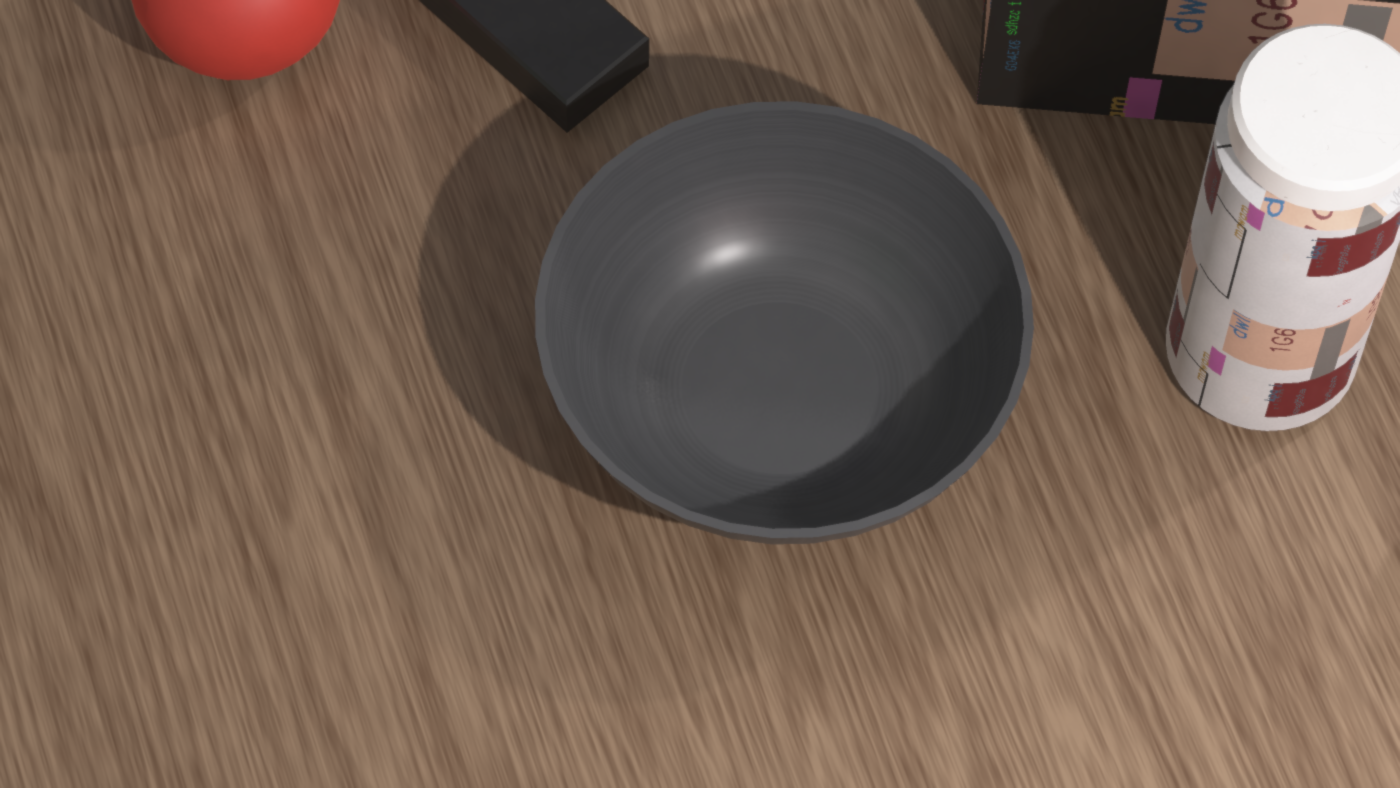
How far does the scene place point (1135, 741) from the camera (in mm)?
1239

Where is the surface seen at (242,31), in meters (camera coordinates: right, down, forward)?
(-0.142, -0.113, 1.297)

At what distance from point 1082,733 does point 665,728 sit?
124 millimetres

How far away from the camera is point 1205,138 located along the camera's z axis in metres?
1.338

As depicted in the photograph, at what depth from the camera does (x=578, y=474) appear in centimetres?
127.8

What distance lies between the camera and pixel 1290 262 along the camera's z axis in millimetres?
1192

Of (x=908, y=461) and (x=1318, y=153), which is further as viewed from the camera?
(x=908, y=461)

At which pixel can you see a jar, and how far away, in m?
[1291,229], 1.176 m

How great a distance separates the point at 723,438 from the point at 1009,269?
103 millimetres

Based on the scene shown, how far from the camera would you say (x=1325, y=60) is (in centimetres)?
117.7

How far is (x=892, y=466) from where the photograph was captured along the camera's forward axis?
1.270m

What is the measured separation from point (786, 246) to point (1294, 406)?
0.166m

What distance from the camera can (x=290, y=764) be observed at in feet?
4.040

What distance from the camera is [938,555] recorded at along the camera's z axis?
1.267m

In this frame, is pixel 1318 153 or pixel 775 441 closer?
pixel 1318 153

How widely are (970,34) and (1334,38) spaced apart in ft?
0.651

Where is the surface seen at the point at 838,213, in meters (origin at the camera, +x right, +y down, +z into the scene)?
(0.043, -0.056, 1.300)

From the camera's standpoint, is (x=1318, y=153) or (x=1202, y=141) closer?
(x=1318, y=153)
